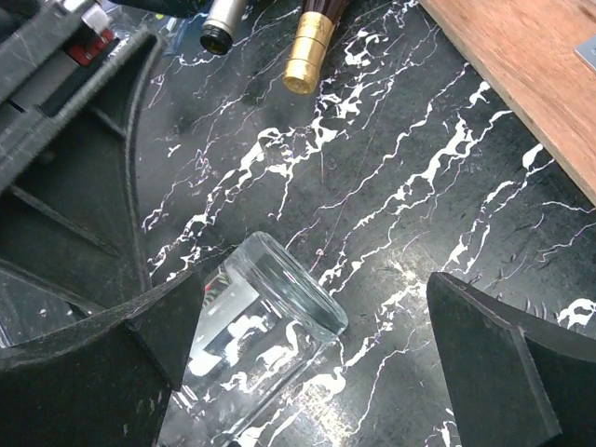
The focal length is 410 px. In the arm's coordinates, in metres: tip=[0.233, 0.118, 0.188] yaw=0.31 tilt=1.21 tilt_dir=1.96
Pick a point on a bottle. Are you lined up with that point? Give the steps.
Bottle: pixel (218, 41)
Spot straight below the gripper: (358, 325)
Offset right in the picture ≈ -0.108 m
Offset up in the picture ≈ 0.243 m
Picture right, in the arm's axes = (cos(yaw), sin(yaw)) = (cos(0.31), sin(0.31)) = (0.952, 0.305)
Picture up, in the arm's axes = (-sin(yaw), cos(yaw)) = (-0.305, 0.952)
Move = offset right * picture right + offset up * picture up = -0.108 * (0.952, 0.305) + 0.243 * (-0.305, 0.952) = (-0.177, 0.198) m
New position = tip + move = (0.233, 0.118) + (-0.177, 0.198) = (0.056, 0.316) m
Length of the move = sqrt((-0.177)^2 + 0.198^2) = 0.266 m
Lined up (within 0.02 m)? 0.266 >= 0.02, so no
